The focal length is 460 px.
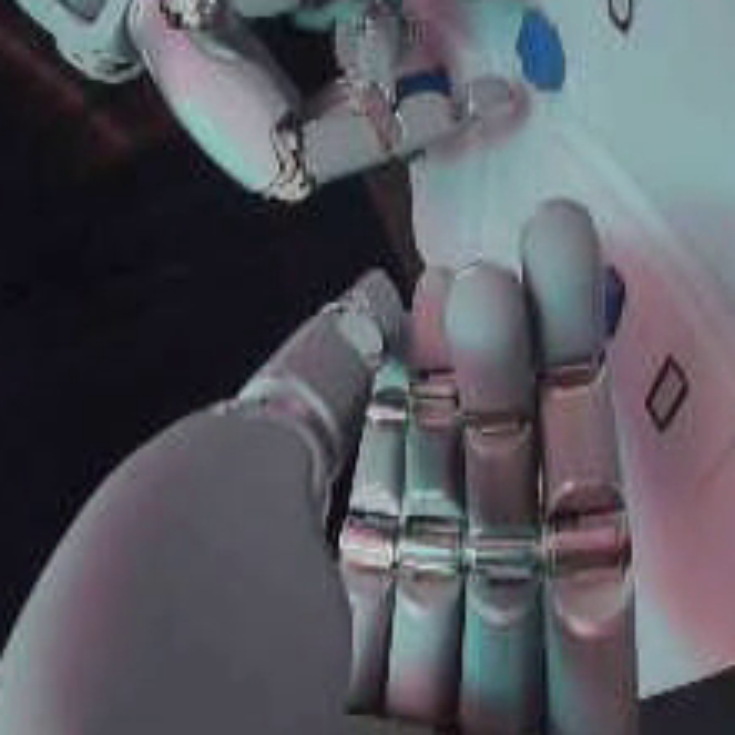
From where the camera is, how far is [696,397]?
0.124 metres

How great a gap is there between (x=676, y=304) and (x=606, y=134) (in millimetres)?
51

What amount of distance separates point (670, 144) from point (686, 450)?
0.079 metres

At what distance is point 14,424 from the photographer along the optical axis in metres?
0.974

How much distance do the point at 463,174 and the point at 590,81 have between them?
142mm

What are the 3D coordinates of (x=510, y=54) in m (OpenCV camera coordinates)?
(0.069, -0.117, 0.189)

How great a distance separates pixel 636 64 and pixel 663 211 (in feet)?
0.118

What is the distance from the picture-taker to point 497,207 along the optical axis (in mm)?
248

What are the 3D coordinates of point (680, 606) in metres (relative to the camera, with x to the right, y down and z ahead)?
(0.130, 0.071, 0.146)

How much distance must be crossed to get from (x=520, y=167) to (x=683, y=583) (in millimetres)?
164

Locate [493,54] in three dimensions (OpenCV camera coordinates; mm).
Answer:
(65, -124, 202)

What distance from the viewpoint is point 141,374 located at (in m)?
0.955

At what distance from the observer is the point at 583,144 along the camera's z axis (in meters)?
0.158

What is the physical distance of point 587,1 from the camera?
0.125 metres

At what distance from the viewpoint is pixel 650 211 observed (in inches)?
5.19

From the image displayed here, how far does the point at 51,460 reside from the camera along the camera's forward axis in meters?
0.881

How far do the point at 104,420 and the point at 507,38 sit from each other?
3.307ft

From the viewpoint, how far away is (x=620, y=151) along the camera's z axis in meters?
0.134
